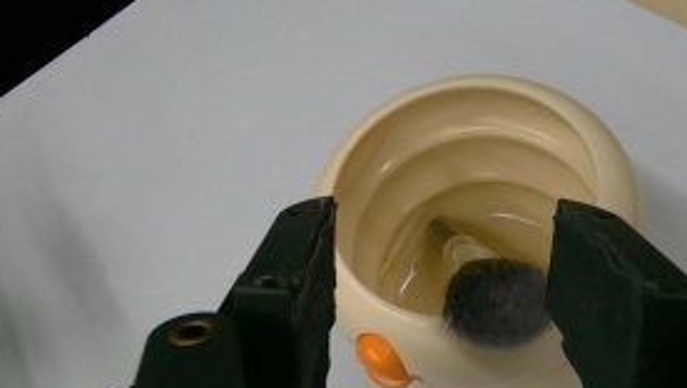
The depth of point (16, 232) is 36.6 centimetres.
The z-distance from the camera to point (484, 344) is 11.3 centimetres.
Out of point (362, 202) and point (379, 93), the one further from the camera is point (379, 93).
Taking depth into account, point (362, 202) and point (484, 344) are 9.0 centimetres apart.
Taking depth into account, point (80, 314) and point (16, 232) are 9.3 centimetres apart.
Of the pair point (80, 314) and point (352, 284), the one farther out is point (80, 314).
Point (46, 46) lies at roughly 50.8 centimetres from the camera.
